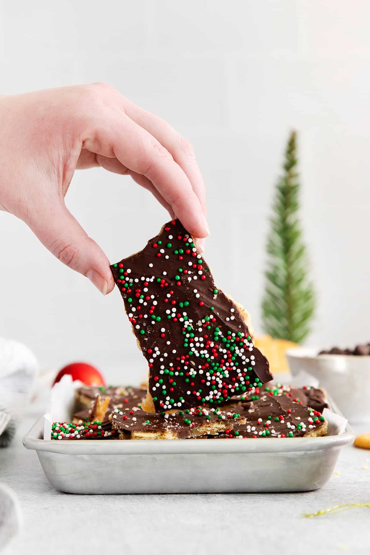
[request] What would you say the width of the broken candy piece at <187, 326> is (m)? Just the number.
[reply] 0.066
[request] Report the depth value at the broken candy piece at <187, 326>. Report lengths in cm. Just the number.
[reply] 49.5
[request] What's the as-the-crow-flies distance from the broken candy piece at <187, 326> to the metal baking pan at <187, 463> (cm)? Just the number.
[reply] 9.0
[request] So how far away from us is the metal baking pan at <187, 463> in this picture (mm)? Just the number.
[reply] 443
